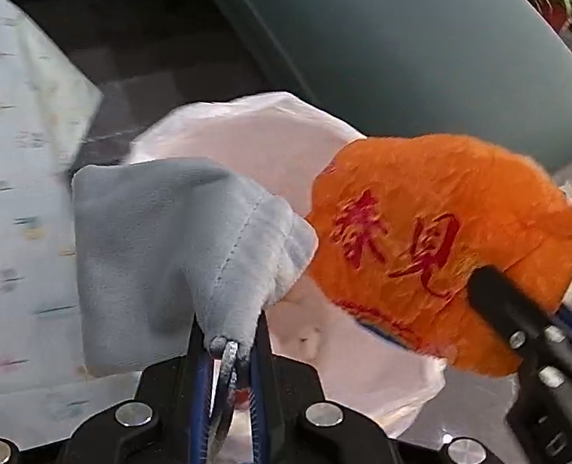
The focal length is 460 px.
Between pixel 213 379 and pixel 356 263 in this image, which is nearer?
pixel 213 379

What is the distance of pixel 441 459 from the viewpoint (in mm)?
70

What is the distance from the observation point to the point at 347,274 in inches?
7.82

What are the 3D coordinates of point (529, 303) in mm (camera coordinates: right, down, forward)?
(84, 25, 142)

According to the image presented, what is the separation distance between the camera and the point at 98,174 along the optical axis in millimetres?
143

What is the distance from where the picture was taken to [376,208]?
0.189 meters

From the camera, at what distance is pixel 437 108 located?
21.72 inches

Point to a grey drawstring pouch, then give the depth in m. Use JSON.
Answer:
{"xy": [167, 251], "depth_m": 0.131}

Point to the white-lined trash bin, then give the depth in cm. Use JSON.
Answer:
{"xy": [228, 119], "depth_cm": 31.4}

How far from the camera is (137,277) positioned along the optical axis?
0.129 meters

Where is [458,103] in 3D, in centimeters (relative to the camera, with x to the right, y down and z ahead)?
(23.2, -16.4, 56.6)

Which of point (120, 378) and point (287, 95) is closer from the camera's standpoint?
point (120, 378)

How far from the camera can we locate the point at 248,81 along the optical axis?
1.015 m

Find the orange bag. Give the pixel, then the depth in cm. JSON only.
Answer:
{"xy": [438, 243], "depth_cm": 17.6}

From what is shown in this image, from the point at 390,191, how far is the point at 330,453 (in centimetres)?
13.0

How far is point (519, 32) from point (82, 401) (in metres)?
0.907

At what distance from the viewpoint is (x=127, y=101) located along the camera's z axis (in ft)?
2.855

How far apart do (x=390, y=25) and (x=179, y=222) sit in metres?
0.561

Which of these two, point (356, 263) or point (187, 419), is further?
point (356, 263)

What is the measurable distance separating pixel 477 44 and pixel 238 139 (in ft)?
1.705
